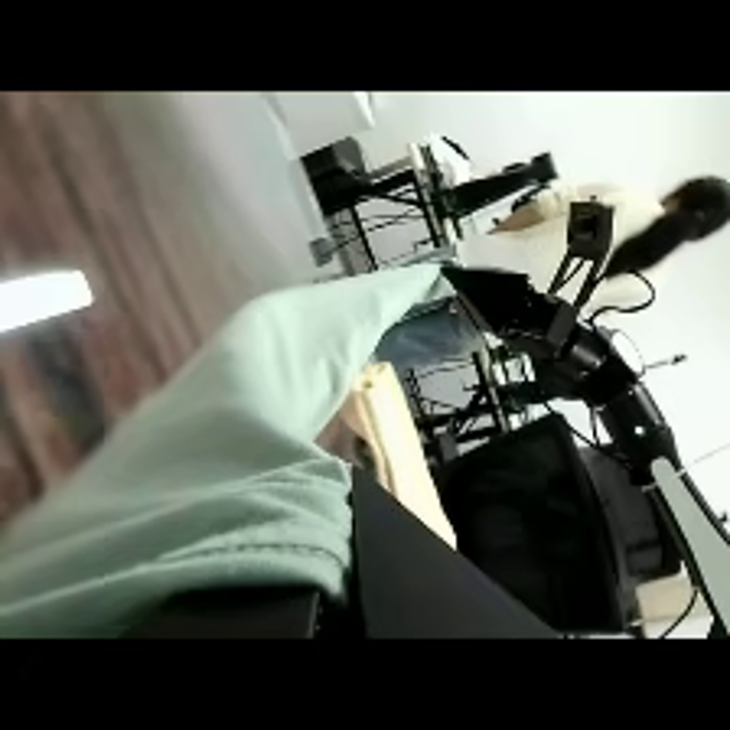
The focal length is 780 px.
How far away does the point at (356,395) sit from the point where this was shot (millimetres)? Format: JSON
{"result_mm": 1015}
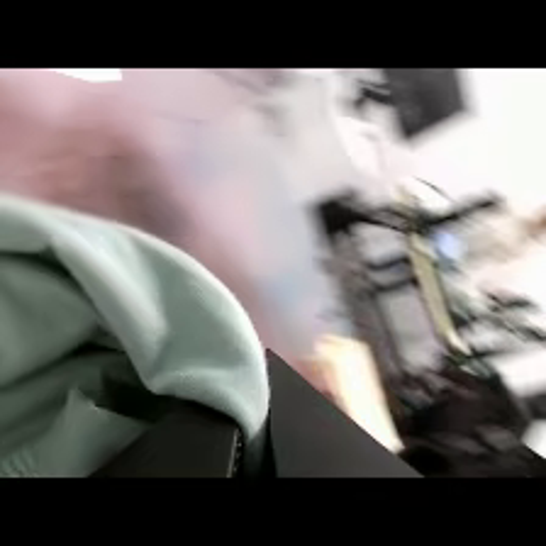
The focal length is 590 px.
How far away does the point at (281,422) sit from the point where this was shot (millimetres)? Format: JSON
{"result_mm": 127}
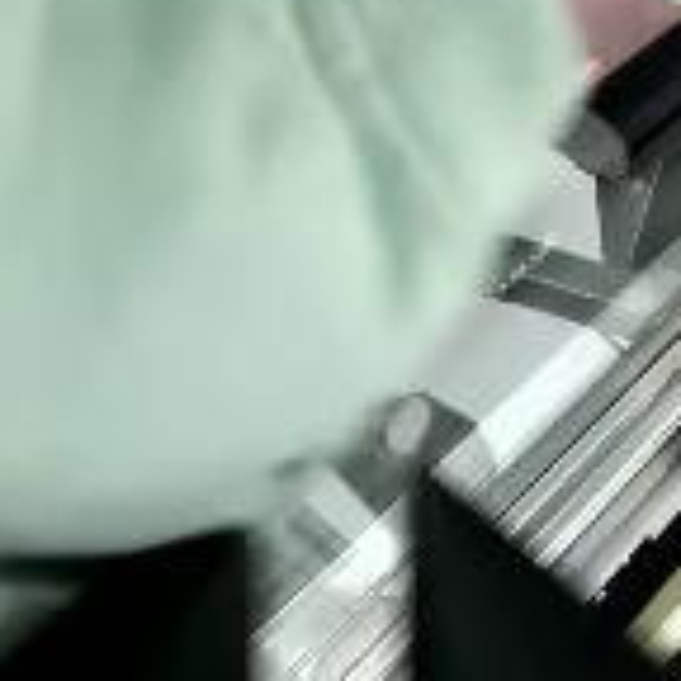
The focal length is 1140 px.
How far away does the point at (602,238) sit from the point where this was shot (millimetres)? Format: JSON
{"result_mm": 359}
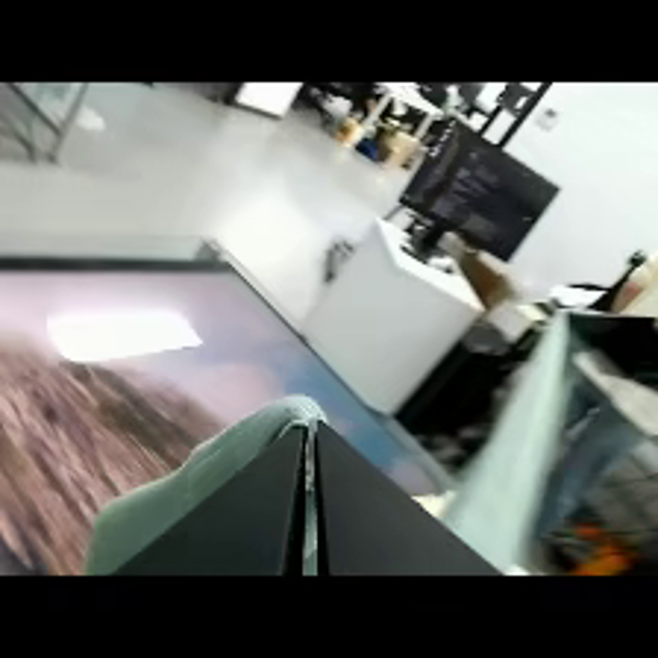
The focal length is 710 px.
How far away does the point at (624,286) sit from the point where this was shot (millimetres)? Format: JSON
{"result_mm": 2430}
